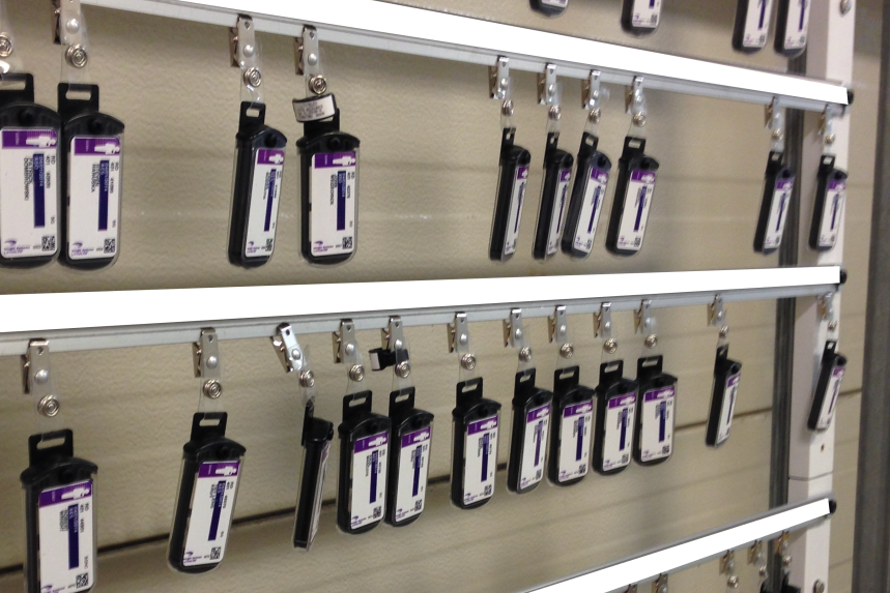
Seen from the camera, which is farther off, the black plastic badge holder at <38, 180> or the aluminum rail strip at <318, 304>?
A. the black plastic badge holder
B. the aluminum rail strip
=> B
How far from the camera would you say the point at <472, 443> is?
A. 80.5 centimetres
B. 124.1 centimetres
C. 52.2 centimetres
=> A
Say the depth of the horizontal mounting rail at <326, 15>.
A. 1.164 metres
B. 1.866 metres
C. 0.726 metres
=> C
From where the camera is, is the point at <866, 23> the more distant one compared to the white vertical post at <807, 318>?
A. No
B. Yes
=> B
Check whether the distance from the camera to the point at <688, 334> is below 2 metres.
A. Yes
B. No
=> A
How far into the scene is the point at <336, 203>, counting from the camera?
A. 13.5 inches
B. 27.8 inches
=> B
